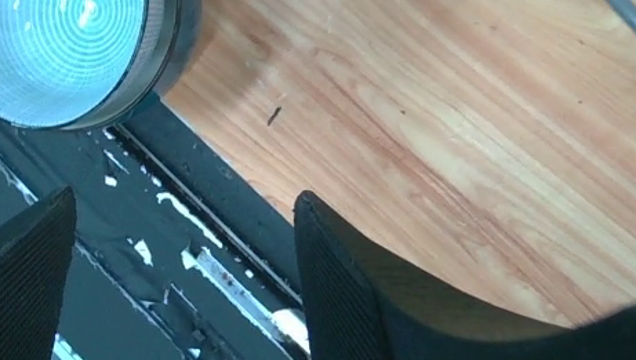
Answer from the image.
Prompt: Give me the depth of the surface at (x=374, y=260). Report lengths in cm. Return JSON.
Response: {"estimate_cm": 10.3}

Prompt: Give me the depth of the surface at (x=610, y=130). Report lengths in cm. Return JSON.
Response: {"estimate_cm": 28.4}

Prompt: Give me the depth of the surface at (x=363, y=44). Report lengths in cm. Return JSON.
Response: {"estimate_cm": 29.0}

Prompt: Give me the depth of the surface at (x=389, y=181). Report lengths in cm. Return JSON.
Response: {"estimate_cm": 30.2}

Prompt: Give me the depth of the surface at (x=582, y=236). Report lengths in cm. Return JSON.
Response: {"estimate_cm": 29.4}

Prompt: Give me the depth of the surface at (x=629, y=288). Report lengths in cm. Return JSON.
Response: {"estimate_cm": 29.6}

